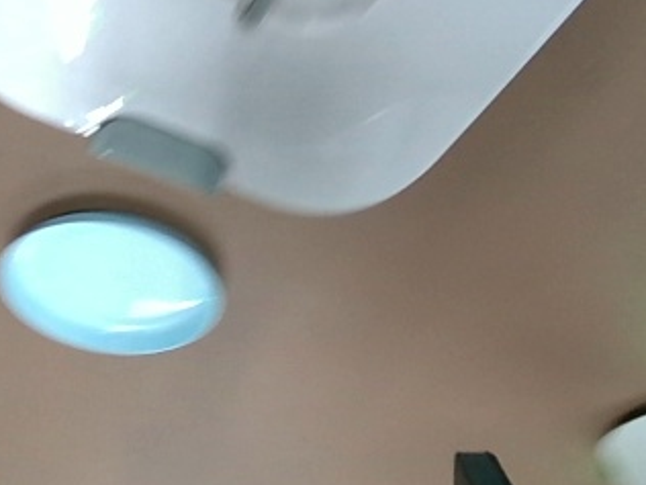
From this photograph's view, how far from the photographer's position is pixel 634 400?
2.812 ft

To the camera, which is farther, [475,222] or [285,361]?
[285,361]

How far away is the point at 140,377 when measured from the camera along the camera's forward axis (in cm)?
83.5

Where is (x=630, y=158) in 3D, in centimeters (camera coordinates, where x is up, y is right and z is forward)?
(6.2, 22.5, 59.1)

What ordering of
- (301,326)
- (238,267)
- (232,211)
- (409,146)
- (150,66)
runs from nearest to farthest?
(150,66) < (409,146) < (232,211) < (238,267) < (301,326)

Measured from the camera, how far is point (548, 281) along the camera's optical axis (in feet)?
2.312

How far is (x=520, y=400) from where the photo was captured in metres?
0.860

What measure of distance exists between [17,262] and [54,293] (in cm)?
5.4

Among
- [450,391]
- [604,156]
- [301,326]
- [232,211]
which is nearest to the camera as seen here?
[604,156]

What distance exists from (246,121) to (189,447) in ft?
2.235

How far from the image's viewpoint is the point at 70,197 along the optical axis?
2.047 feet

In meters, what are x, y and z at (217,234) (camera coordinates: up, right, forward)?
(0.007, -0.088, 0.659)

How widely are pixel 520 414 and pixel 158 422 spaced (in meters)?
0.401

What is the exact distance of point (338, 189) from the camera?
1.293 feet

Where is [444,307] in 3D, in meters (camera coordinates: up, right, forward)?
(-0.058, 0.110, 0.735)

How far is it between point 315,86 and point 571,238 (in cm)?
38.3

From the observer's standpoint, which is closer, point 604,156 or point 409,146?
point 409,146

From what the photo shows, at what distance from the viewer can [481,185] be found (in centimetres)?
61.3

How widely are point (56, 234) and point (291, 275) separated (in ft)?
0.668

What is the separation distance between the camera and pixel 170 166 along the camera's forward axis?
1.240 feet

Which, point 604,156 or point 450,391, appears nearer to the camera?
point 604,156

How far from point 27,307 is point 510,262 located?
43.2 cm

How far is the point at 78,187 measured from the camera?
2.020ft
